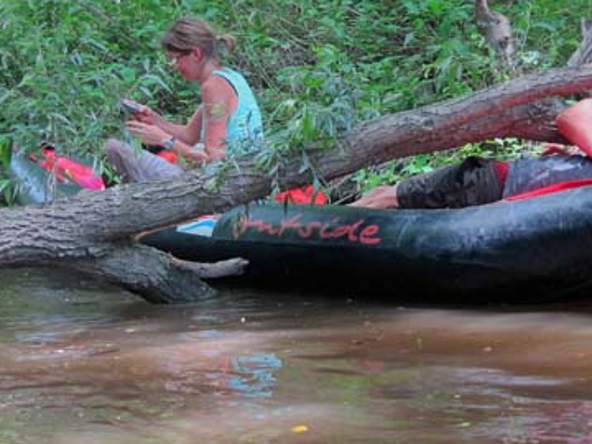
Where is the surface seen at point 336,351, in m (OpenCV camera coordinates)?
(0.17, 0.54, 5.69)

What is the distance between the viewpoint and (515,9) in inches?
384

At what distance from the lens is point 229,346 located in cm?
589

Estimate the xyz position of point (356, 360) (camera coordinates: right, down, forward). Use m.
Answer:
(0.24, 0.55, 5.46)

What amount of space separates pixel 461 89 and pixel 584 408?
14.1ft

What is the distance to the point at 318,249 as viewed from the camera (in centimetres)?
697

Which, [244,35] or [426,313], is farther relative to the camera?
[244,35]

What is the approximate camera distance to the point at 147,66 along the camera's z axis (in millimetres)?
9273

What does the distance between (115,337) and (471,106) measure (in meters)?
1.95

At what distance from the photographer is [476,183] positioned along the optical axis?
22.8ft

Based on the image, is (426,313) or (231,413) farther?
(426,313)

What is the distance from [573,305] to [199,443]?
9.79ft

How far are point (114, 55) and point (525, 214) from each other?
423 centimetres

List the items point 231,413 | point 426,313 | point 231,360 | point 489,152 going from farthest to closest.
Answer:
1. point 489,152
2. point 426,313
3. point 231,360
4. point 231,413

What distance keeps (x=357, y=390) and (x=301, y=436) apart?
0.66 meters

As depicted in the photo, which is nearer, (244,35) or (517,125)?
(517,125)

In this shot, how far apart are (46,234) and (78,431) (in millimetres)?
2178

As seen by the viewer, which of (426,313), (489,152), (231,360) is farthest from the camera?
(489,152)

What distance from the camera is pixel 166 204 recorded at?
647 cm

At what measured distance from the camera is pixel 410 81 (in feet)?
28.1

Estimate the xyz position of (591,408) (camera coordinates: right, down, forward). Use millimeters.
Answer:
(974, 615, 4492)

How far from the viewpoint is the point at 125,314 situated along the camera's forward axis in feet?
22.6

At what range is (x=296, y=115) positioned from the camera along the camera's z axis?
6153 millimetres
